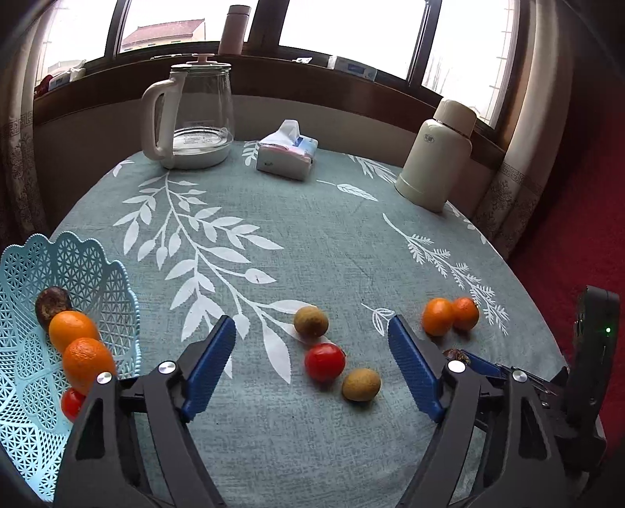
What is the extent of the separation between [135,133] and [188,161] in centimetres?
37.3

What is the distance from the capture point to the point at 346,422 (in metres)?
0.142

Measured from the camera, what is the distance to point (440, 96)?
67.1 cm

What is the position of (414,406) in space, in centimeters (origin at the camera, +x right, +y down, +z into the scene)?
(8.6, 12.4, 15.7)

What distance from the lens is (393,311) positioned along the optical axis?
235 mm

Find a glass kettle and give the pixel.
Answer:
(195,113)

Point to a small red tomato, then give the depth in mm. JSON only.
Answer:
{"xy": [325, 362], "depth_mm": 159}

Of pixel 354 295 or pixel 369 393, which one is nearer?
pixel 369 393

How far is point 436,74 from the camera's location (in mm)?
630

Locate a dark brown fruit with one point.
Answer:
(53, 303)

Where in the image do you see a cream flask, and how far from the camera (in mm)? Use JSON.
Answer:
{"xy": [438, 156], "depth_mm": 402}

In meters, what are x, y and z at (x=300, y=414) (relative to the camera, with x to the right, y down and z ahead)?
(-0.007, 0.109, 0.141)

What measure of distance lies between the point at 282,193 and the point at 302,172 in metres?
0.076

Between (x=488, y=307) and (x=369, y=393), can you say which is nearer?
(x=369, y=393)

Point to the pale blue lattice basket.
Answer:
(59,274)

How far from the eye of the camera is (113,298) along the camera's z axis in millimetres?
135

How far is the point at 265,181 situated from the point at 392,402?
0.342 meters

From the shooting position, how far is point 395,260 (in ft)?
0.983

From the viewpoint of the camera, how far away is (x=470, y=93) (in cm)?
68.8

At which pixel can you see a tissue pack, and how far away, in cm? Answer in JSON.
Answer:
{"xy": [287, 154], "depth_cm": 37.9}

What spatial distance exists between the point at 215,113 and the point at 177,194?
17.7cm

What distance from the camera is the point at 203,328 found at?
0.570 ft

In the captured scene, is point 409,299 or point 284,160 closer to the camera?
point 409,299
